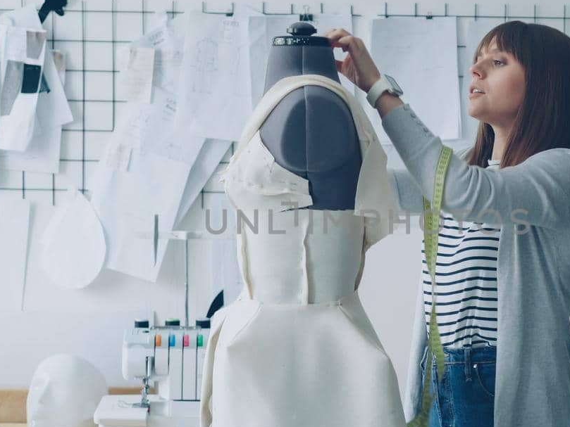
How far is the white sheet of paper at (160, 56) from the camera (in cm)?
283.0
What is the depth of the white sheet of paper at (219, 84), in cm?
282.8
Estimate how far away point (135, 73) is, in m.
2.830
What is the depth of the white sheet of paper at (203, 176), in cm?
284.2
